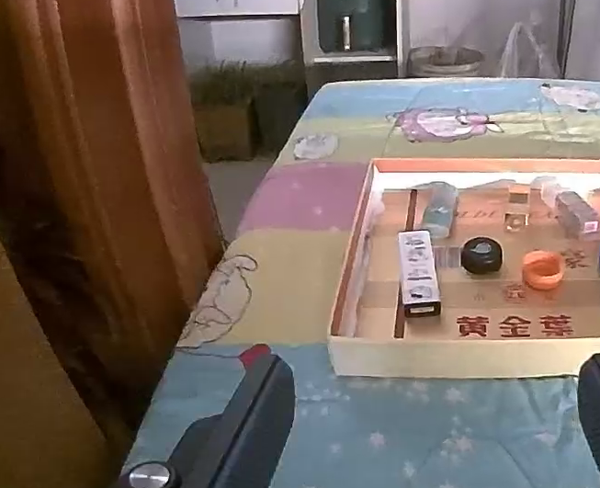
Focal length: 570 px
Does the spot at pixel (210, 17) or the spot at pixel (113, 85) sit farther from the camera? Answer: The spot at pixel (210, 17).
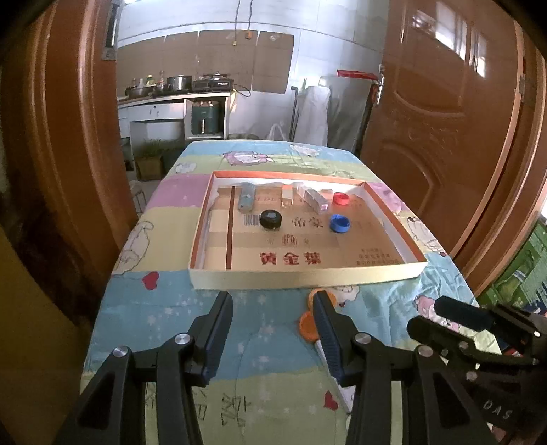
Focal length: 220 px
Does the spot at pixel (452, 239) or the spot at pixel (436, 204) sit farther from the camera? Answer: The spot at pixel (436, 204).
